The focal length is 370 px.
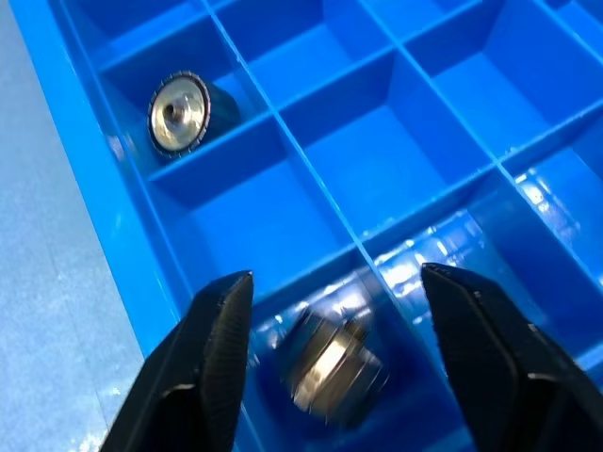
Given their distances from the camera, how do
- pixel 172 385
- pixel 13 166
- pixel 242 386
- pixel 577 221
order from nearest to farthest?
pixel 172 385 < pixel 242 386 < pixel 577 221 < pixel 13 166

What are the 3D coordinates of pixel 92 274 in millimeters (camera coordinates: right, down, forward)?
(-106, 23, 187)

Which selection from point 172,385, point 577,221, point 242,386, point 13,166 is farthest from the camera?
point 13,166

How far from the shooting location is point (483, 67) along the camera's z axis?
0.177 m

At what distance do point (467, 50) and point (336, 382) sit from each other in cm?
16.1

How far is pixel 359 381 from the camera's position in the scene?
0.354ft

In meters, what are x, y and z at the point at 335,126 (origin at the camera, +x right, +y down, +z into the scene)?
(0.017, -0.049, 0.173)

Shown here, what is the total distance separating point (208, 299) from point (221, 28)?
13.3cm

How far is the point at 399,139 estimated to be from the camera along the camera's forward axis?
0.173 m

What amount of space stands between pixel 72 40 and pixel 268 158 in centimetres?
9.5

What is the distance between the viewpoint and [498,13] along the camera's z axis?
0.158 metres

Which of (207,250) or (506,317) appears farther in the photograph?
(207,250)

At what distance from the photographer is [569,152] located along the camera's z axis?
15.7 cm

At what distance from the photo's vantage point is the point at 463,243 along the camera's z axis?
0.151 metres

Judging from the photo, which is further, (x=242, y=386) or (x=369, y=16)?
(x=369, y=16)

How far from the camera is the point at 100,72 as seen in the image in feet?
0.519

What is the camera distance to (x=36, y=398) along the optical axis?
17.3 centimetres

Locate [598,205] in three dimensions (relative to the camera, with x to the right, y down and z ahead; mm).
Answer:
(125, -10, 153)

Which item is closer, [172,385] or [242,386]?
[172,385]

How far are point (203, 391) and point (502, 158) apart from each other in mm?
119

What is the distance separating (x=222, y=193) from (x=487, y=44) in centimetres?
14.4

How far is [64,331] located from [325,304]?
0.132m

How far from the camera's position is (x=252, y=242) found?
0.552ft
